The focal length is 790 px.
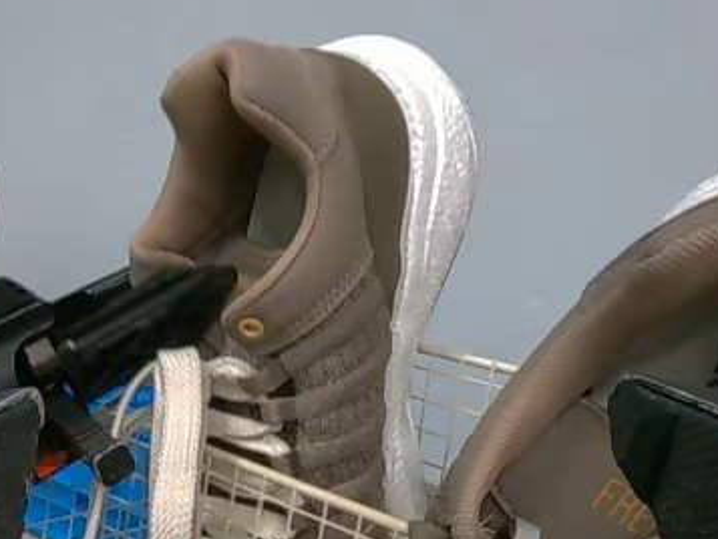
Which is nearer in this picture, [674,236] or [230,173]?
[674,236]

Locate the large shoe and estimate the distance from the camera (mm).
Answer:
(314, 242), 225 mm

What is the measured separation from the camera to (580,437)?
20.2cm

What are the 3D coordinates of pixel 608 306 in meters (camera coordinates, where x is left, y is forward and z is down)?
(-0.058, 0.193, 0.009)

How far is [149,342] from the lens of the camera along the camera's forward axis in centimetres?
23.9

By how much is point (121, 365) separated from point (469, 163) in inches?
5.01

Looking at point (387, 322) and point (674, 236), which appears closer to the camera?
point (674, 236)

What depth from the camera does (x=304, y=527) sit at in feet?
0.788

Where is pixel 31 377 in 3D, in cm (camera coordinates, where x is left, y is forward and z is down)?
(9.8, 22.2, 3.2)

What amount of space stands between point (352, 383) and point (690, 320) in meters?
0.097

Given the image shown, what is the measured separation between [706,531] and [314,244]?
0.151 m

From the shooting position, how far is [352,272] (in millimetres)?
236

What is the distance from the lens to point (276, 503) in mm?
239

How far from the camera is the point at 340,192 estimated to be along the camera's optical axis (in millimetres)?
227

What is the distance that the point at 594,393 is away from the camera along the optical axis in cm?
20.2

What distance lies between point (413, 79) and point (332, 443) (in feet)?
0.384

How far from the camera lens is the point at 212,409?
242 mm
